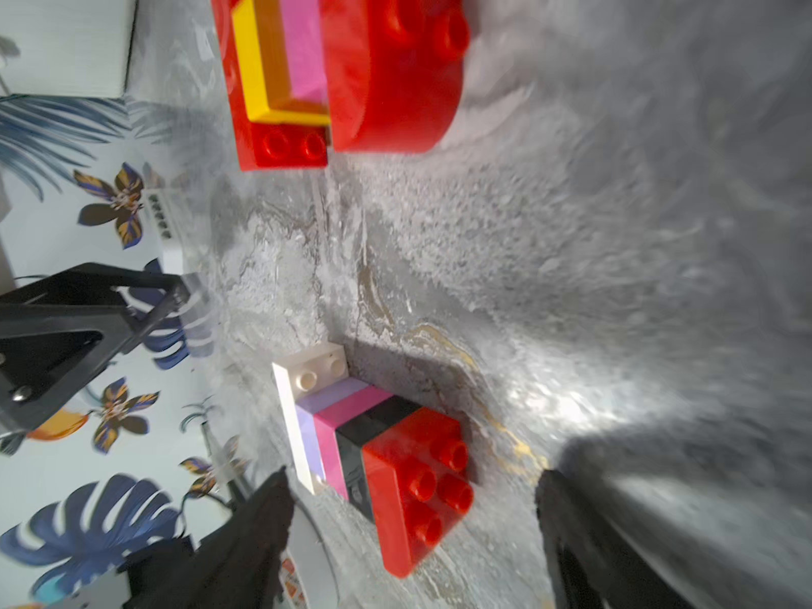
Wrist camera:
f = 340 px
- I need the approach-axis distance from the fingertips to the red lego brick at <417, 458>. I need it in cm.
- ~1.5 centimeters
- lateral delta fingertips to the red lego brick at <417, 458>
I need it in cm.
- left: 0.1 centimeters
